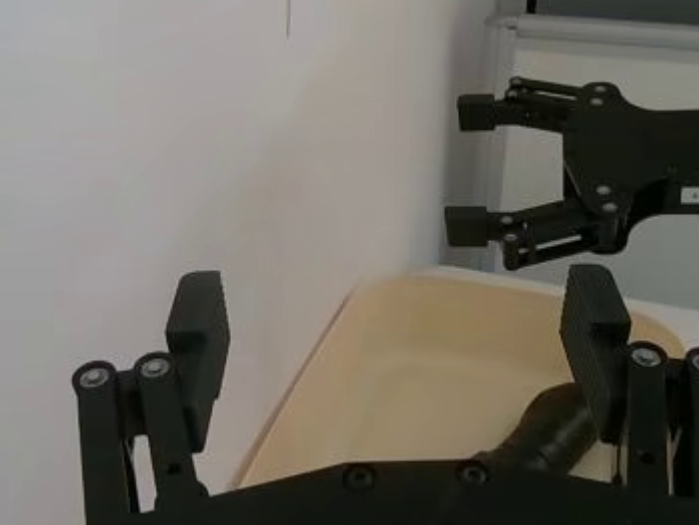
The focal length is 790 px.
(1) How far is the surface at (255, 71) from where the picture was taken? Reply in plain English.
Solution: 43.9 centimetres from the camera.
(2) How far is the surface at (611, 101) from where the picture was taken? Reply in plain English.
Solution: 36.0 centimetres from the camera.
(3) How far is the surface at (409, 379) from where the picture was taken? Reply in plain English.
Solution: 64.2 centimetres from the camera.
(4) How far is the surface at (273, 343) from where the picture was taken? Reply in plain English.
Solution: 53.4 centimetres from the camera.
